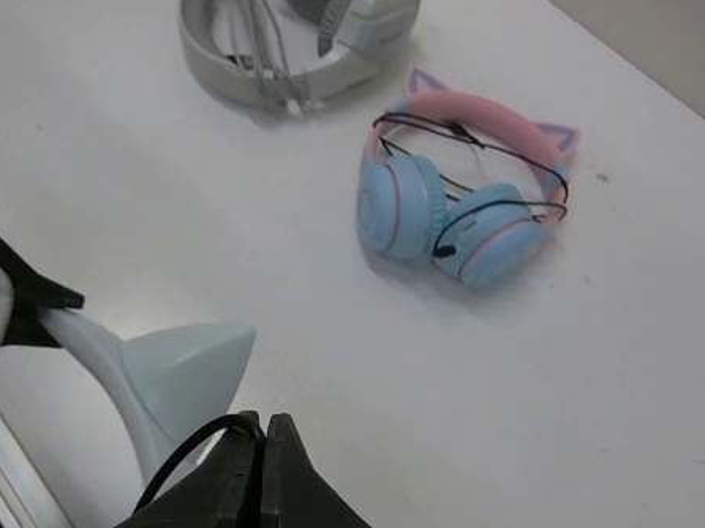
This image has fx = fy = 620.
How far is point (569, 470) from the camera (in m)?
0.463
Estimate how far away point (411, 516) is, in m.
0.443
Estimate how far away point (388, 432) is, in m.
0.468
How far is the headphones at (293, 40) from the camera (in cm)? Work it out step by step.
Physical size ≈ 20.7 cm
Opposite edges: (182, 40), (405, 40)
Size in pixels = 405 − 182 = 223 px
Distance = focal length × physical size / size in pixels = 620 × 20.7 / 223 = 57.6 cm
